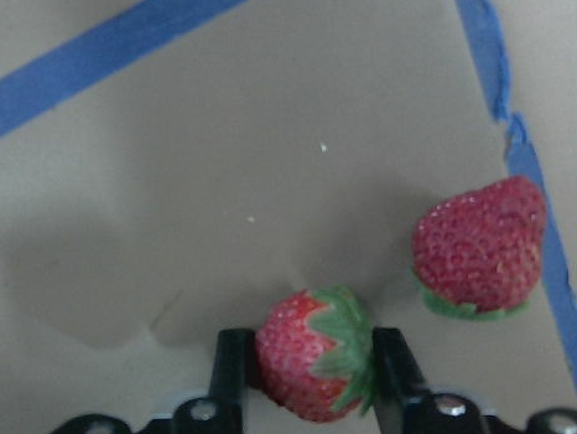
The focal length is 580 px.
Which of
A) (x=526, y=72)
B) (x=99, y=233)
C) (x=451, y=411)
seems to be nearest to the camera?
(x=451, y=411)

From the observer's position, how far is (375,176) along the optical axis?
0.150 m

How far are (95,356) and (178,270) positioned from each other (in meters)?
0.029

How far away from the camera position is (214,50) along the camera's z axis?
128 mm

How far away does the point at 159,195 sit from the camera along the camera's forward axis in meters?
0.133

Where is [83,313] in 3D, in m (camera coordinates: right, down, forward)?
(-0.049, 0.023, 0.136)

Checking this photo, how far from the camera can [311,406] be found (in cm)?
13.2

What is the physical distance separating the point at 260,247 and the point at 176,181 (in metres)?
0.027

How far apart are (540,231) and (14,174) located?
119 mm

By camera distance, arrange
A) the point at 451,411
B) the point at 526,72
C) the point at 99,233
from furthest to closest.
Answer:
the point at 526,72 > the point at 99,233 > the point at 451,411

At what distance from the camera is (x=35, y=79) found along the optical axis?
11.8 centimetres

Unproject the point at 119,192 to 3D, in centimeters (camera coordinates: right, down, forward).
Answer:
(-3.8, -0.5, 13.0)

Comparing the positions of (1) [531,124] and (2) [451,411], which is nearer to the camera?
(2) [451,411]

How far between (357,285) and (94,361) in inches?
2.77

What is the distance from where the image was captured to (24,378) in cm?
13.6

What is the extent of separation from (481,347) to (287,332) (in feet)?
0.250

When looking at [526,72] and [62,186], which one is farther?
[526,72]

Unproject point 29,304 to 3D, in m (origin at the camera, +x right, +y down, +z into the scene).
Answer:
(-0.060, 0.020, 0.131)

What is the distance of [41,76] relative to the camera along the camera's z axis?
0.389 ft

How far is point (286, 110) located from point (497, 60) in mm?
58

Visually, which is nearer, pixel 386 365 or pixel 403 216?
pixel 386 365

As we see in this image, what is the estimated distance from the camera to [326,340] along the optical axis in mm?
131

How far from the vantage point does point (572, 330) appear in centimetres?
19.0
